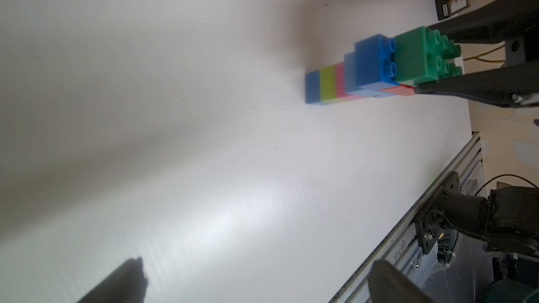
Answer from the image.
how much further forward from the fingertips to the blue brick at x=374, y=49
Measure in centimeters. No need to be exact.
Looks like 12 cm.
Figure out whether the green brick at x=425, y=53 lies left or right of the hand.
Right, as far as I can tell.
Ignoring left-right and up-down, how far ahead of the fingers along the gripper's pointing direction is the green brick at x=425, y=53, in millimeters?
Roughly 102 mm.
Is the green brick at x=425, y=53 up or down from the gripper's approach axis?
It's up in the gripper's frame.
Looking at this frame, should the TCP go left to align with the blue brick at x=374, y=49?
no
